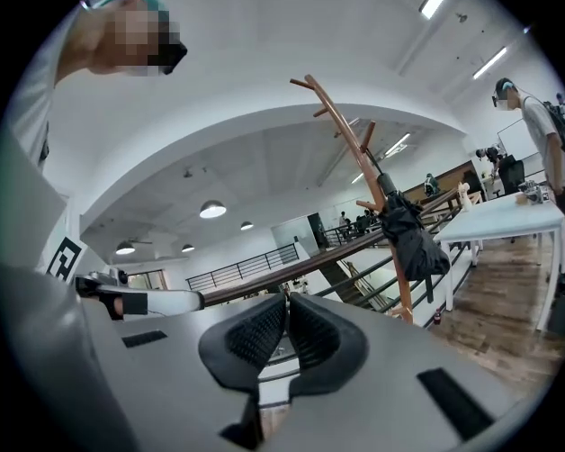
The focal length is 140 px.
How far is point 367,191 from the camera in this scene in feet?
18.62

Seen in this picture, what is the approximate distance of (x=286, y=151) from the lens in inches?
133.23

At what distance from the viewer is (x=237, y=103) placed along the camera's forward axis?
3.026 ft

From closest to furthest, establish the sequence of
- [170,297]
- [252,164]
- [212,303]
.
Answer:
[170,297]
[212,303]
[252,164]

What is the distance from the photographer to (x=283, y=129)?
2.64m

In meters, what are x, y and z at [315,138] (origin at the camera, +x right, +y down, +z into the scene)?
(0.854, -2.318, 3.147)

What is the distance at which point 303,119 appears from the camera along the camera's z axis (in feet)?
3.69

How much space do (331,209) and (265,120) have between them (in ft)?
18.03

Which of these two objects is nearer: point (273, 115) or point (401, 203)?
point (401, 203)

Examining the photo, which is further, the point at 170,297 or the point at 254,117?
the point at 254,117

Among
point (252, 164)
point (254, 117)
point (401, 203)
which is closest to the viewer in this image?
point (401, 203)

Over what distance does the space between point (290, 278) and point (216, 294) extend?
0.52 m

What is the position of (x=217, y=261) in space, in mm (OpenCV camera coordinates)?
(-2912, 1586, 5653)

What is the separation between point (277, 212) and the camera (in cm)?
587.7

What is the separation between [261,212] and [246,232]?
3.682ft

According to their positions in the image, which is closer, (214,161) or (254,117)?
(254,117)

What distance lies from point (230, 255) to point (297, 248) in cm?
301.9

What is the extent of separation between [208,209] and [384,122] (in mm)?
5339

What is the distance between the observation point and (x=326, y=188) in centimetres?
595.0

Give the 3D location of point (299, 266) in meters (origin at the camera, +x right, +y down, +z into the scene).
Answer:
(0.111, 0.275, 0.884)

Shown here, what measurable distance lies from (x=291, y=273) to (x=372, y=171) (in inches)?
28.78

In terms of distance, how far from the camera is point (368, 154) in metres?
0.34

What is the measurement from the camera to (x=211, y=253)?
18.454ft
